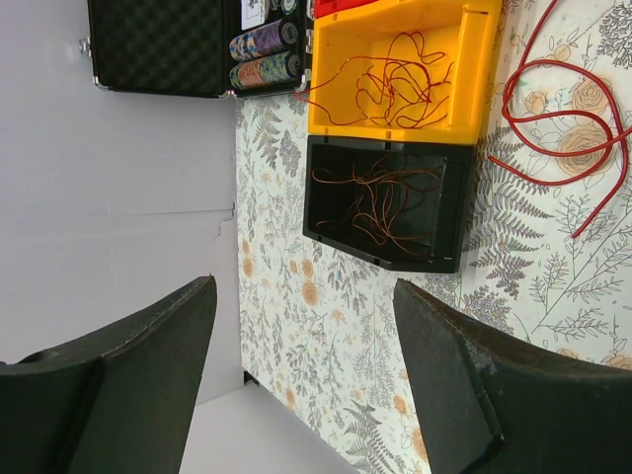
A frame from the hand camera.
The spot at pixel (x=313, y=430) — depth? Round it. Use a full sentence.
From the lens, the spot at pixel (x=313, y=430) is about 66 centimetres away.
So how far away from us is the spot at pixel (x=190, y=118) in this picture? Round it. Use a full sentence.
By my estimate, the spot at pixel (x=190, y=118) is 71 centimetres from the camera.
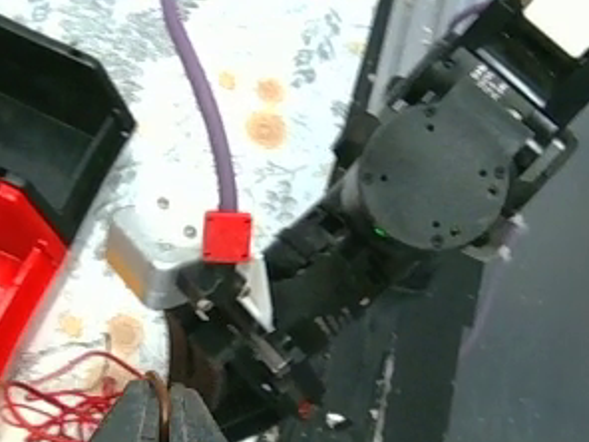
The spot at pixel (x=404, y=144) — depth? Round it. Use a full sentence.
From the lens, the spot at pixel (x=404, y=144) is about 34 centimetres away.
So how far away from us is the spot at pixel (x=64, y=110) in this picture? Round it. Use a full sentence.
By my estimate, the spot at pixel (x=64, y=110) is 59 centimetres from the camera.
